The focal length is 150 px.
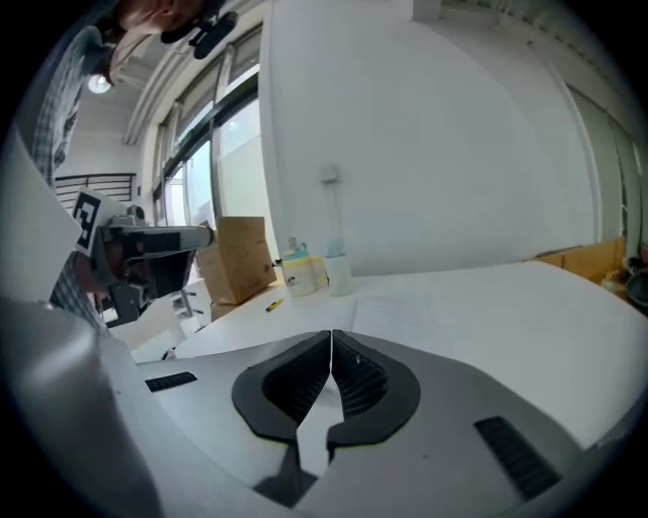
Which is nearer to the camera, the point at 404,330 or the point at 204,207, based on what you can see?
the point at 404,330

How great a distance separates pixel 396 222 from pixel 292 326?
591mm

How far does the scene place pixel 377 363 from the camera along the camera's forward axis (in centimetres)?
6.4

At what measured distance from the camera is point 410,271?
0.66 metres

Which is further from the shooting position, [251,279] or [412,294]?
[251,279]

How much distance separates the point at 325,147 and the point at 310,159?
0.10m

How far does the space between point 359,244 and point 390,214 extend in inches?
7.68

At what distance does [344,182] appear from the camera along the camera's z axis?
0.69 m

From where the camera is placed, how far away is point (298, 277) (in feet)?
1.75

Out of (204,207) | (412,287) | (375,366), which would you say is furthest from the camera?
(204,207)

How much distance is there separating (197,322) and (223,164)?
1.90 m

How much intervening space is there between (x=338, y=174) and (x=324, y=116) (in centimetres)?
34.7

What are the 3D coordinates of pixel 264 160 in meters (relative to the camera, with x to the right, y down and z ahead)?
(-0.367, -0.564, 0.775)

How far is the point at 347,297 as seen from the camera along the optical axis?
1.557ft

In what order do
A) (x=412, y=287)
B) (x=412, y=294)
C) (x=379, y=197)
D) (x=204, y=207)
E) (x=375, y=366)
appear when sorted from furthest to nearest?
(x=204, y=207)
(x=379, y=197)
(x=412, y=287)
(x=412, y=294)
(x=375, y=366)

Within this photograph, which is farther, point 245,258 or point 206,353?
point 245,258

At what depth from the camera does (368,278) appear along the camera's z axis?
60.8 cm

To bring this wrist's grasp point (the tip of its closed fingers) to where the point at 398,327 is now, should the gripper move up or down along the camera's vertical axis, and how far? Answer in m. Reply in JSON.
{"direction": "down", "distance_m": 0.097}

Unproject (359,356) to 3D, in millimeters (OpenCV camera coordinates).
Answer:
(18, 55, 74)

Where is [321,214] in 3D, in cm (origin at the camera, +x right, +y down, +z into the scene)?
(-3.0, -20.8, 75.4)

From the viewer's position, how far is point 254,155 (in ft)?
3.92

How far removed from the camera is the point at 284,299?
54.3cm

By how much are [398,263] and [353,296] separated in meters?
0.33

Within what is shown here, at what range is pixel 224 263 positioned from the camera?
64.9cm

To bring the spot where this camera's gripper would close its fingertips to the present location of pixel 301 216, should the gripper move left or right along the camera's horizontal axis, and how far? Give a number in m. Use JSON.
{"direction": "left", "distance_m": 0.131}

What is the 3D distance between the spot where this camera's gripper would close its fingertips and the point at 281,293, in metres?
0.55

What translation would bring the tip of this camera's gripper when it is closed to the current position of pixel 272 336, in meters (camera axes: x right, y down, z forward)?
(-0.126, 0.143, 0.231)
